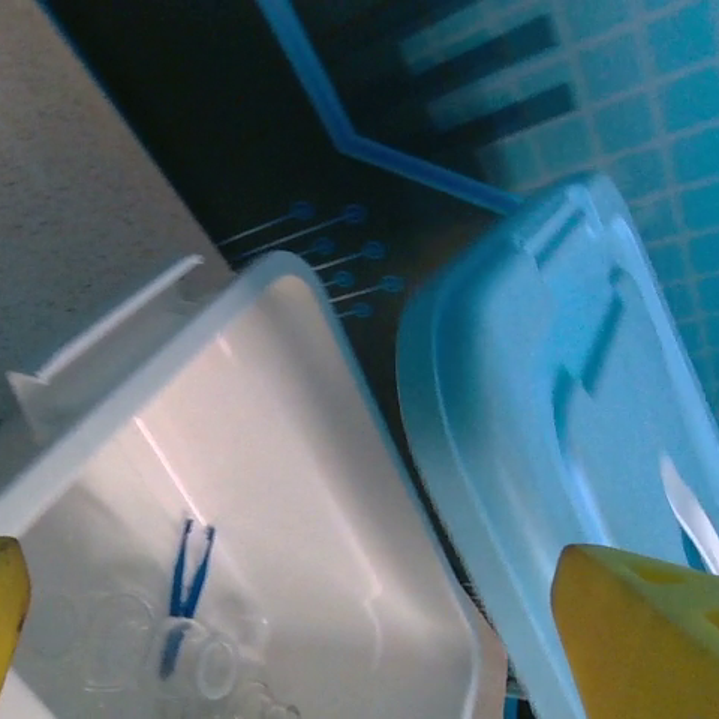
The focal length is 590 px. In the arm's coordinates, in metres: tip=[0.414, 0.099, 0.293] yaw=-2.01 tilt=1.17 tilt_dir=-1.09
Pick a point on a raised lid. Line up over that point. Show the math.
Raised lid: at (550, 391)
Going straight down, the gripper lands: left of the image
Gap right in the image ≈ 0.086 m
Gap up in the image ≈ 0.047 m
Image right, in the arm's axes = (cos(yaw), sin(yaw)) = (cos(-2.01), sin(-2.01)) = (-0.425, -0.905)
Image up, in the arm's axes = (-sin(yaw), cos(yaw)) = (0.905, -0.425)
Move = gap right × image right + gap up × image up = 0.086 × (-0.425, -0.905) + 0.047 × (0.905, -0.425) = (0.006, -0.098) m
New position = tip + move = (0.414, 0.099) + (0.006, -0.098) = (0.420, 0.001) m
Length of the move = √(0.006² + (-0.098)²) = 0.098 m
Already lined up (within 0.02 m)? 0.098 ≥ 0.02, so no
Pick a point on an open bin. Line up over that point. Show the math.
Open bin: at (249, 298)
Going straight down, the gripper lands: left of the image
Gap right in the image ≈ 0.104 m
Gap up in the image ≈ 0.117 m
Image right, in the arm's axes = (cos(yaw), sin(yaw)) = (cos(-2.01), sin(-2.01)) = (-0.425, -0.905)
Image up, in the arm's axes = (-sin(yaw), cos(yaw)) = (0.905, -0.425)
Move = gap right × image right + gap up × image up = 0.104 × (-0.425, -0.905) + 0.117 × (0.905, -0.425) = (0.062, -0.144) m
New position = tip + move = (0.414, 0.099) + (0.062, -0.144) = (0.476, -0.045) m
Length of the move = √(0.062² + (-0.144)²) = 0.157 m
Already lined up (within 0.02 m)? 0.157 ≥ 0.02, so no
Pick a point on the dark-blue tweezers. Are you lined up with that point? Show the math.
Dark-blue tweezers: at (181, 577)
Going straight down, the gripper lands: left of the image
Gap right in the image ≈ 0.242 m
Gap up in the image ≈ -0.002 m
Image right, in the arm's axes = (cos(yaw), sin(yaw)) = (cos(-2.01), sin(-2.01)) = (-0.425, -0.905)
Image up, in the arm's axes = (-sin(yaw), cos(yaw)) = (0.905, -0.425)
Move = gap right × image right + gap up × image up = 0.242 × (-0.425, -0.905) + (-0.002) × (0.905, -0.425) = (-0.105, -0.218) m
New position = tip + move = (0.414, 0.099) + (-0.105, -0.218) = (0.309, -0.119) m
Length of the move = √((-0.105)² + (-0.218)²) = 0.242 m
Lined up (within 0.02 m)? 0.242 ≥ 0.02, so no
